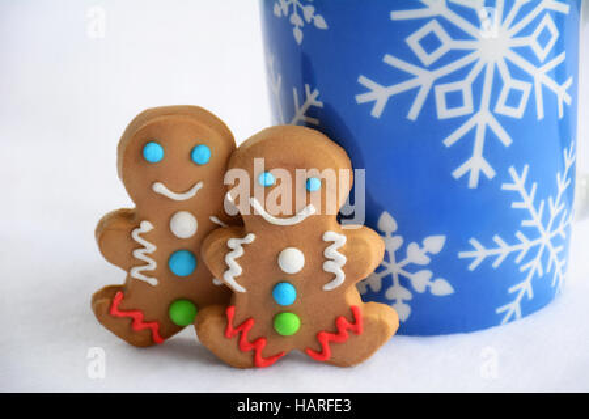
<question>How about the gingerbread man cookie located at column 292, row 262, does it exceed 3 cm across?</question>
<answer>Yes.</answer>
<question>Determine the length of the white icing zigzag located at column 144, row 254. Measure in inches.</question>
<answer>Estimated 0.6 in.</answer>
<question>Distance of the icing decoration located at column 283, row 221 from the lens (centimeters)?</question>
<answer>About 32.5 cm from the camera.</answer>
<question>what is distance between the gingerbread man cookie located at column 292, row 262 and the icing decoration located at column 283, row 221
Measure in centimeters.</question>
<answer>Somewhere around 1.1 cm.</answer>
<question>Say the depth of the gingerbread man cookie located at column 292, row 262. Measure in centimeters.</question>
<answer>Maybe 32.7 cm.</answer>
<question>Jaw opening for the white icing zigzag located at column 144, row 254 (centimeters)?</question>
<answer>Best guess: 0.6 cm.</answer>
